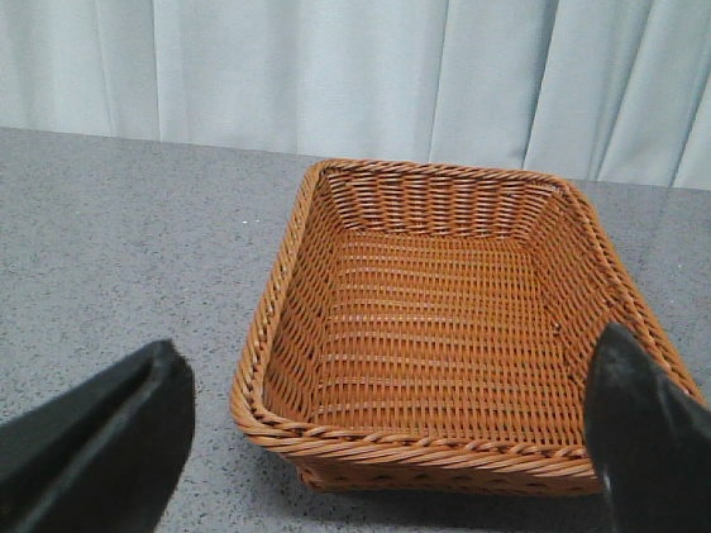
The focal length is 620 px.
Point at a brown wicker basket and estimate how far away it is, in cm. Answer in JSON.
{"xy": [437, 304], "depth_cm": 47.2}
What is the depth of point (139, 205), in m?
0.586
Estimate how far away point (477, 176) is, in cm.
55.8
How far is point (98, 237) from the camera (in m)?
0.531
